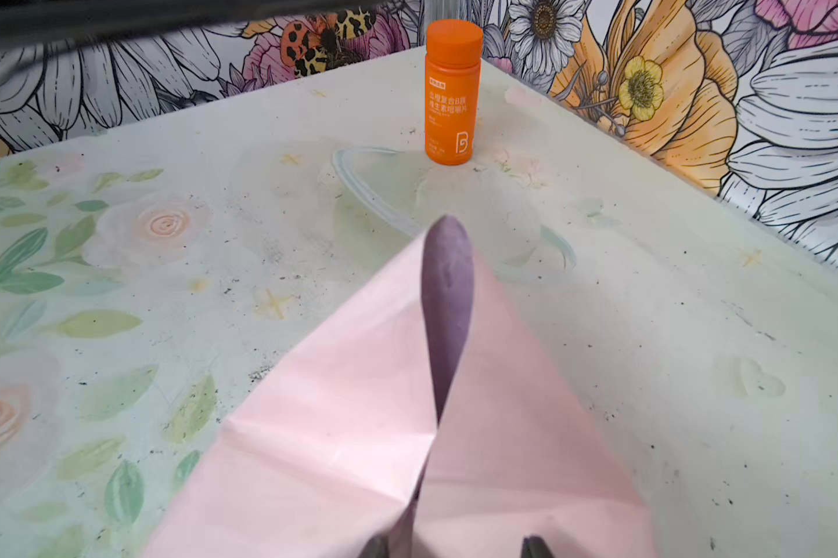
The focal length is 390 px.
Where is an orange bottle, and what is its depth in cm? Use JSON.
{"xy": [455, 39], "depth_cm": 34.3}
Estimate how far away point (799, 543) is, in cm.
23.3
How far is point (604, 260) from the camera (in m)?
0.36
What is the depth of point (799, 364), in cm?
30.7
